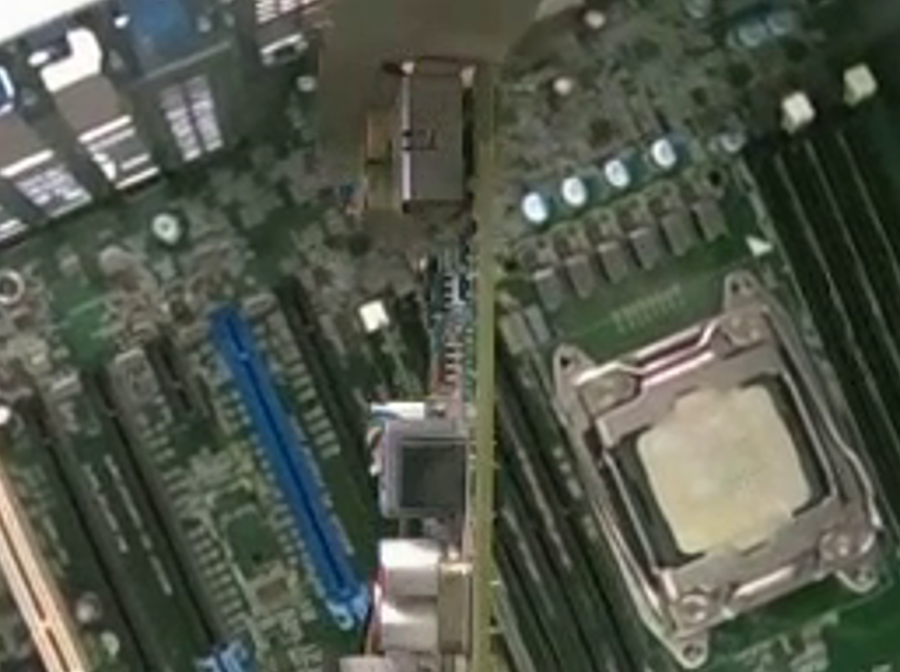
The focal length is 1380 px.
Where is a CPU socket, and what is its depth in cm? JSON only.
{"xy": [726, 477], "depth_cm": 40.3}
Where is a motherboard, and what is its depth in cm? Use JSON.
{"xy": [786, 579], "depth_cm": 40.6}
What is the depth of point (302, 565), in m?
0.41
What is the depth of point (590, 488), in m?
0.41
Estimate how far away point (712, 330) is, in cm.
40.5
